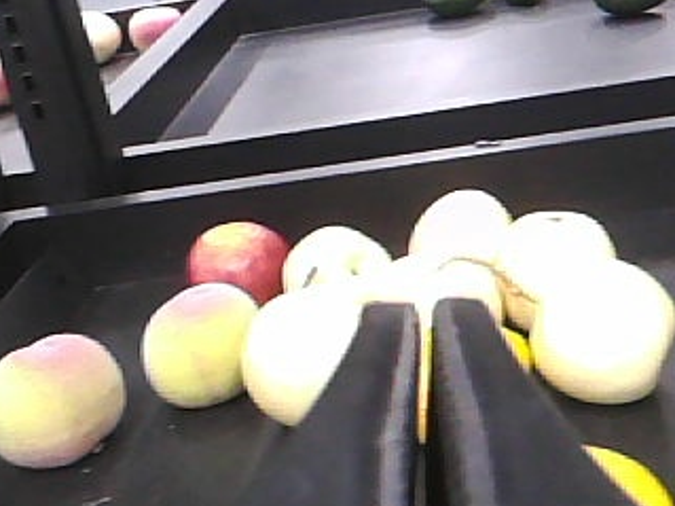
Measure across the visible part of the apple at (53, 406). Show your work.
True span ~ 7.8 cm
Opposite edges: (26, 345), (78, 461)
Apparent span = sqrt((78 - 26)**2 + (461 - 345)**2) = 127 px
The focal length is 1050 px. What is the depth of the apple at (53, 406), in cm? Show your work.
Depth = focal length * true span / apparent span = 1050 * 7.8 / 127 = 64.5 cm
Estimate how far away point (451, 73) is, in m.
1.270
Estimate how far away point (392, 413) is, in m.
0.090
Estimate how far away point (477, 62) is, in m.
1.291
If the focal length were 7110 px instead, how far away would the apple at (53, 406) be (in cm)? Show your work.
Depth = focal length * true span / apparent span = 7110 * 7.8 / 127 = 436.7 cm
